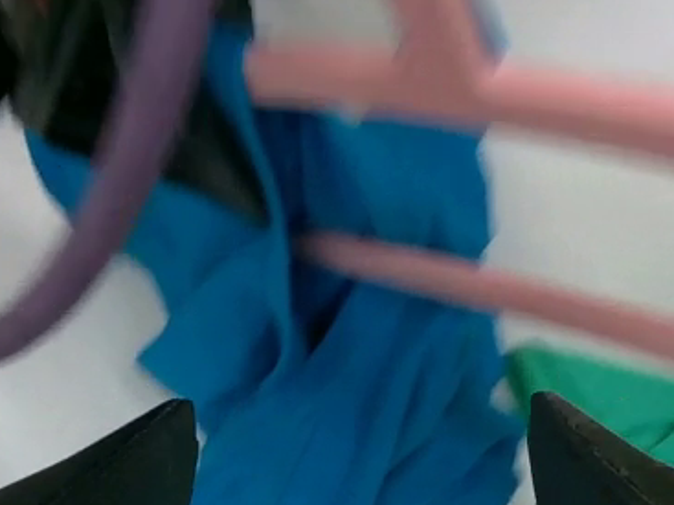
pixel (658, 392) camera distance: 0.39 meters
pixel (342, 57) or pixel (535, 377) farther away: pixel (535, 377)
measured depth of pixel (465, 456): 0.31 meters
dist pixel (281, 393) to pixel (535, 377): 0.15 meters
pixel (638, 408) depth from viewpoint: 0.38 meters
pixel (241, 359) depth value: 0.32 meters
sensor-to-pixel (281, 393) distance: 0.33 meters
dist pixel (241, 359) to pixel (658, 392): 0.23 meters
